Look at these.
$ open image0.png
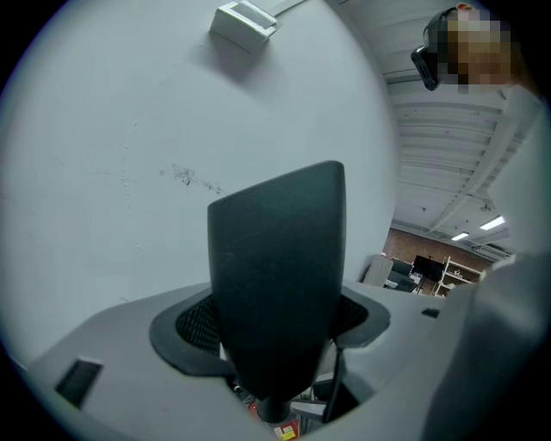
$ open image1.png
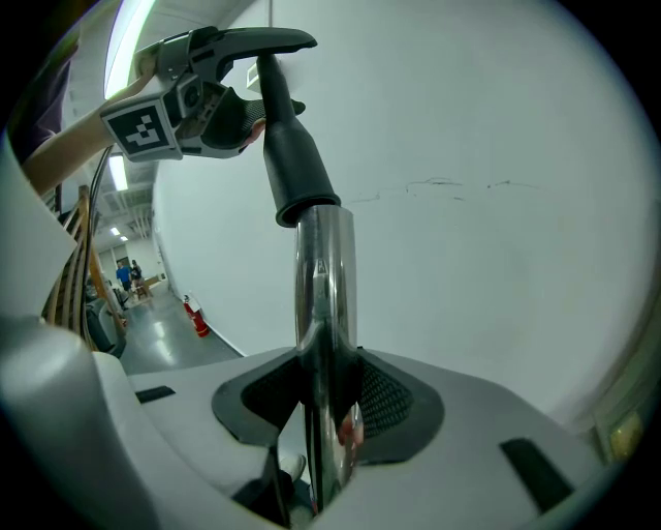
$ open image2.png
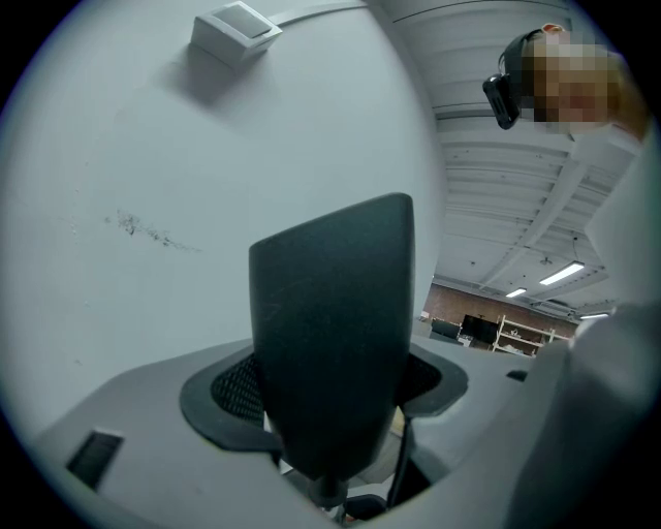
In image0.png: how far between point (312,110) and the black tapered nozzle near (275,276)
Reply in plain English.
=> The distance from point (312,110) to the black tapered nozzle near (275,276) is 31.3 centimeters.
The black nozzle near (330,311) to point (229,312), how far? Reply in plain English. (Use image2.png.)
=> distance from the black nozzle near (330,311) to point (229,312) is roughly 18.6 centimeters
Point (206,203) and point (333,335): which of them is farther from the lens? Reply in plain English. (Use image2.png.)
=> Of point (206,203) and point (333,335), the one with the larger depth is point (206,203).
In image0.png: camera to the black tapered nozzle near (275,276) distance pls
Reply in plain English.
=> Along the camera's viewing axis, the black tapered nozzle near (275,276) is 6.7 centimeters out.
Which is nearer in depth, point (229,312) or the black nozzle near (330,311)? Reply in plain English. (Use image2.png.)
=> Of point (229,312) and the black nozzle near (330,311), the lower depth value goes to the black nozzle near (330,311).
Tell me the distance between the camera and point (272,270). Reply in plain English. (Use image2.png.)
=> From where the picture was taken, point (272,270) is about 7.5 centimeters away.
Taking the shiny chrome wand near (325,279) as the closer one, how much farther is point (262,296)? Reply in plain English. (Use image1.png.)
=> Along the optical axis, point (262,296) is offset behind the shiny chrome wand near (325,279) by 44.6 centimeters.
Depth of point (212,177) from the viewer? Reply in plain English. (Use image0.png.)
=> The depth at point (212,177) is 15.4 centimeters.
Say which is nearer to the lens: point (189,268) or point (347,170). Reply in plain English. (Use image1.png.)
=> Comparing point (189,268) with point (347,170), the nearer to the camera is point (347,170).
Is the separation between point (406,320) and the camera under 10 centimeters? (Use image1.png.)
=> No
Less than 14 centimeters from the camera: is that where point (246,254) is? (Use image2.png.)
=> No
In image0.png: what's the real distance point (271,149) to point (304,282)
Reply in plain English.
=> The direct distance between point (271,149) and point (304,282) works out to 19.8 centimeters.
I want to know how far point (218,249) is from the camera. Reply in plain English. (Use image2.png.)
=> The estimated depth of point (218,249) from the camera is 16.4 centimeters.
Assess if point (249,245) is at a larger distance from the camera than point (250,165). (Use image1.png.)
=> Yes
